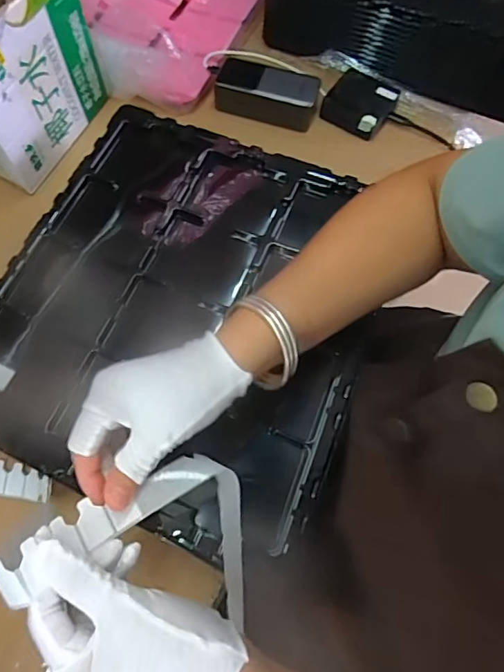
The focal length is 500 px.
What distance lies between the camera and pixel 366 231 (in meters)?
0.359

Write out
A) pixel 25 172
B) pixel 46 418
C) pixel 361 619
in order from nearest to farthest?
pixel 361 619
pixel 46 418
pixel 25 172

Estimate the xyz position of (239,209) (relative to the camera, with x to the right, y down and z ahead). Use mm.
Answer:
(-14, -135, 498)

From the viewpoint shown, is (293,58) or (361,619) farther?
(293,58)

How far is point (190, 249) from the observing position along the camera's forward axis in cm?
48.3

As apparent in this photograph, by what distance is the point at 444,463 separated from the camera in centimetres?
32.0

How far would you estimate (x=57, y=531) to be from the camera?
31.3 cm

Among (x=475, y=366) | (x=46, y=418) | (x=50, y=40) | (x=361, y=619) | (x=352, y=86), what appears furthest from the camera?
(x=352, y=86)

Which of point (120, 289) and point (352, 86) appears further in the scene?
point (352, 86)

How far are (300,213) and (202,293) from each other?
12.9 centimetres

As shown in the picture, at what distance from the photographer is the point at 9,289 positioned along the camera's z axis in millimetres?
449

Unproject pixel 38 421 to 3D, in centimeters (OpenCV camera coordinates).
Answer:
(-18.6, 7.0, 42.8)

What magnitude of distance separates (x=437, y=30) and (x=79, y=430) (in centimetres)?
59.9

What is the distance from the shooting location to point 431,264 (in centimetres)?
37.8

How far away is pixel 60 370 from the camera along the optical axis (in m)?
0.444

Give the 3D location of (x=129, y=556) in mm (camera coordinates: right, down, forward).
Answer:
(-78, 132, 327)

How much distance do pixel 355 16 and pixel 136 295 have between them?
457mm

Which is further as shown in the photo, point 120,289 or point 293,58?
point 293,58

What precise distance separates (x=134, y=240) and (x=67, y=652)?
319 mm

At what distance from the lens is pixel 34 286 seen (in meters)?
0.455

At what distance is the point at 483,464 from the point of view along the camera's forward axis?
298 mm

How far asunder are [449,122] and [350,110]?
0.471ft

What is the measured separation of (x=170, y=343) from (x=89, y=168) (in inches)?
8.36
